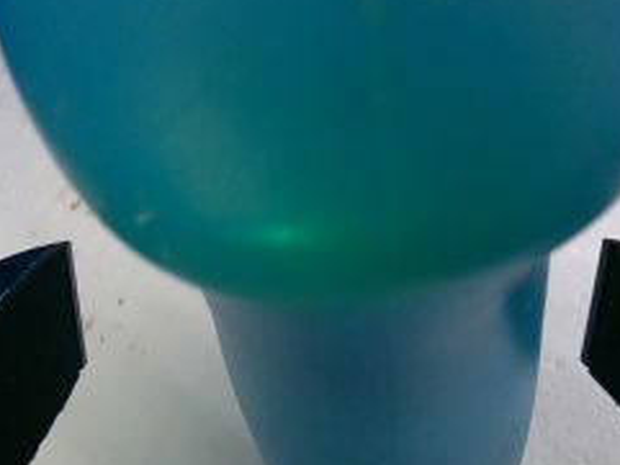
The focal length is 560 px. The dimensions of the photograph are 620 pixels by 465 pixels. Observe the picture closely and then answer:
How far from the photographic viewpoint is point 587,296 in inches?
7.33

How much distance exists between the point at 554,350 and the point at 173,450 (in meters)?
0.121

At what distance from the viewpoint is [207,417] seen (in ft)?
0.581

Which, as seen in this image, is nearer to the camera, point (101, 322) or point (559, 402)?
point (559, 402)

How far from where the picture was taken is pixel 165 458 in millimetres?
170

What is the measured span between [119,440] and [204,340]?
0.042m

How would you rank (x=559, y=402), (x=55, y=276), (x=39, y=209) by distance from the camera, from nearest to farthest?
(x=55, y=276) < (x=559, y=402) < (x=39, y=209)

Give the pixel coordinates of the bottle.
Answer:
(358, 181)

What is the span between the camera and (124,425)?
179 millimetres

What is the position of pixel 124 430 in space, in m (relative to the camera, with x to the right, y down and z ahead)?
(-0.060, 0.064, 0.177)

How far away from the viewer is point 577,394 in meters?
0.167

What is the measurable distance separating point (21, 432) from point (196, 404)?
0.354 ft

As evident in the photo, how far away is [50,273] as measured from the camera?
3.47 inches

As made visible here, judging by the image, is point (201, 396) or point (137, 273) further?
point (137, 273)

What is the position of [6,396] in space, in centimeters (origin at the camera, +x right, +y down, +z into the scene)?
(-4.1, 2.2, 7.2)

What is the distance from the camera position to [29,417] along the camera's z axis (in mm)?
78

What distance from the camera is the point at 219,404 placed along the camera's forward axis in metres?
0.179

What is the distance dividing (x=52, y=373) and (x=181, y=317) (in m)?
0.117
